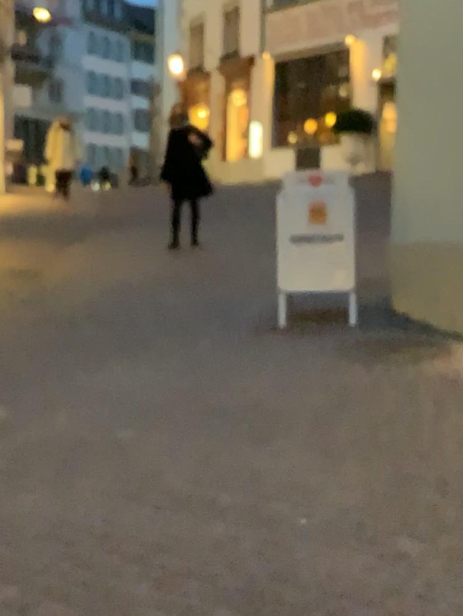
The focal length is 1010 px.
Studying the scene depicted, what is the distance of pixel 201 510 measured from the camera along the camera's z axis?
359 centimetres

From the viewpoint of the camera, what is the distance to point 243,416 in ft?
15.3

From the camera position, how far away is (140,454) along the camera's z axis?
4255 millimetres

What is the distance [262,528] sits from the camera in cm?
337

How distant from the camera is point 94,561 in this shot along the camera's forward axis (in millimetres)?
3202

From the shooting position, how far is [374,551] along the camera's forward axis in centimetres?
313
